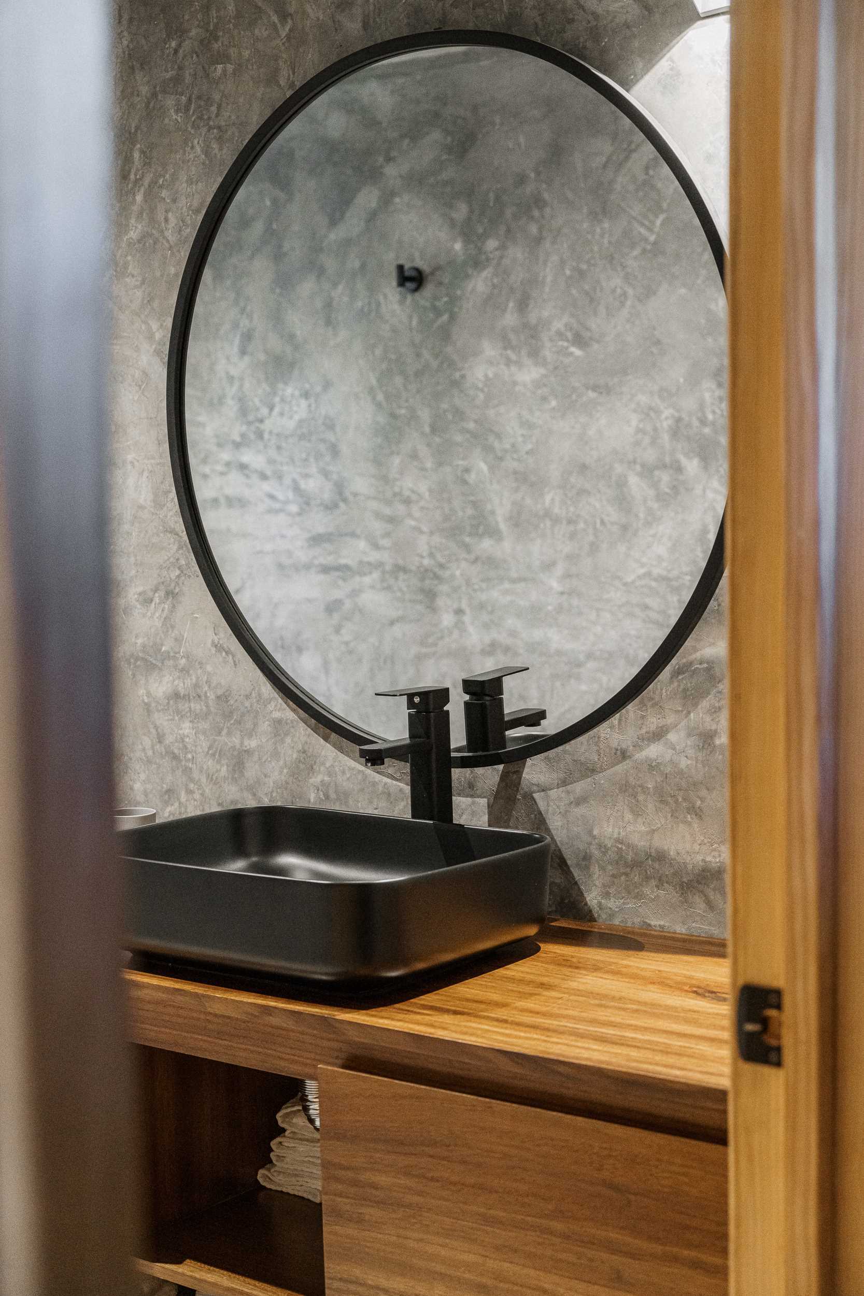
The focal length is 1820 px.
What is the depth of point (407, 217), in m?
2.112
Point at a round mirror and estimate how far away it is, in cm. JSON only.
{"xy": [453, 390], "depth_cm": 209.8}
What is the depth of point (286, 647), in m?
2.236
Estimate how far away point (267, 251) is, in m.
2.234
